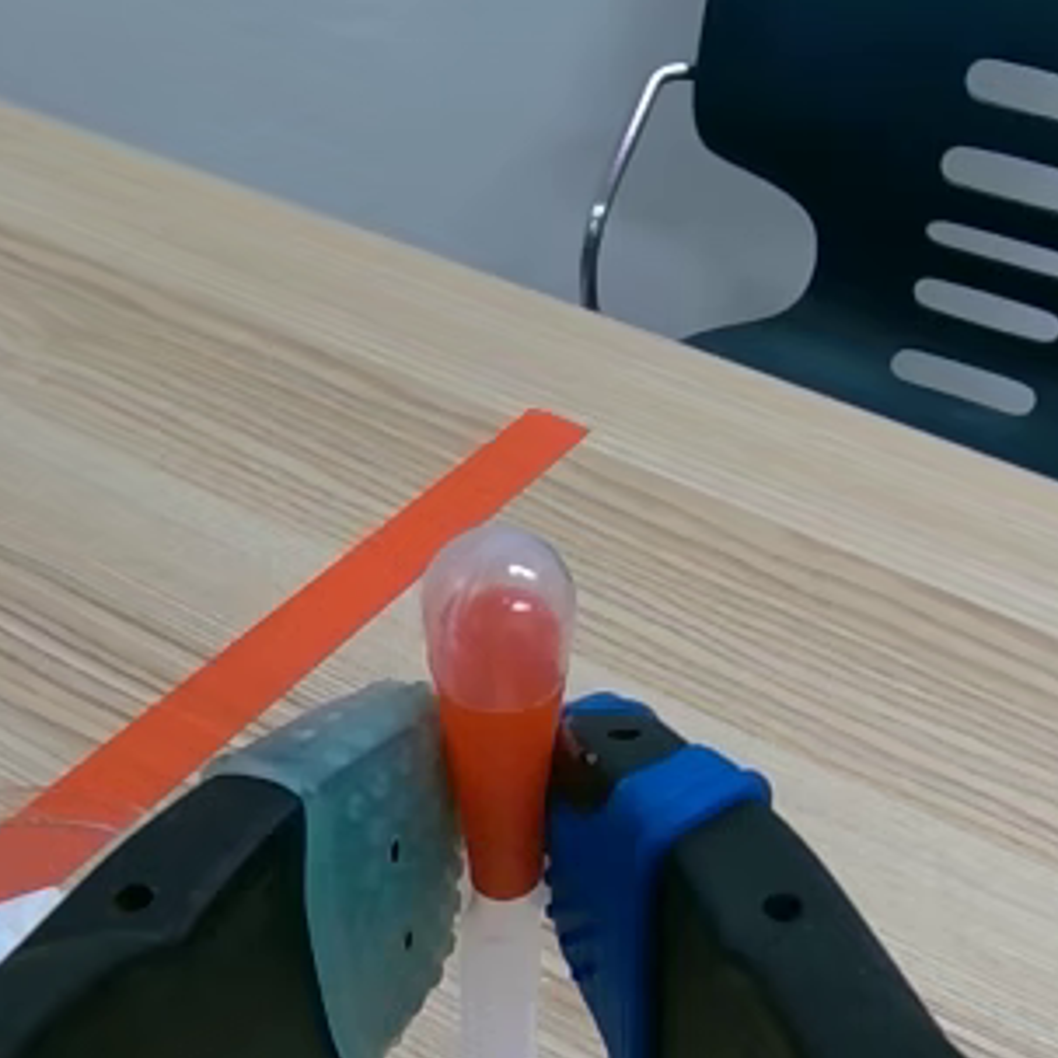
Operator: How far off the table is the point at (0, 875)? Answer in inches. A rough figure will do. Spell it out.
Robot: zero inches
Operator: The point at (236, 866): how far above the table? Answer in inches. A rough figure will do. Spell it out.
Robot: six inches
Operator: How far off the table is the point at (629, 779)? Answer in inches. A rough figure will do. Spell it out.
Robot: six inches
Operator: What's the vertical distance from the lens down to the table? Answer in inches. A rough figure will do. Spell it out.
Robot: eight inches
